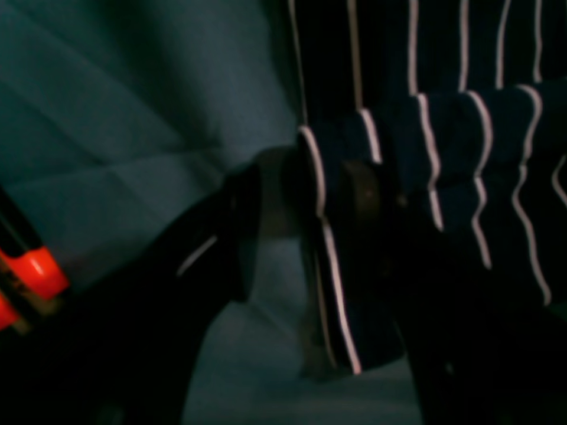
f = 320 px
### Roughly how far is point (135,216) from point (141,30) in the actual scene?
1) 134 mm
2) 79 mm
2)

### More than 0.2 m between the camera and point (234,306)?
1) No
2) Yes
1)

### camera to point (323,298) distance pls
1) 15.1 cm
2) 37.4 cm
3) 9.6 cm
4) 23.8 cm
1)

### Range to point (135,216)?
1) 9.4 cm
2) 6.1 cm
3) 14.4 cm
3)

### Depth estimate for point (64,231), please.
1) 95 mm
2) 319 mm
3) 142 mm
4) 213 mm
3)

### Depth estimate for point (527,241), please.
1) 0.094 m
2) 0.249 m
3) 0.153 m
3)

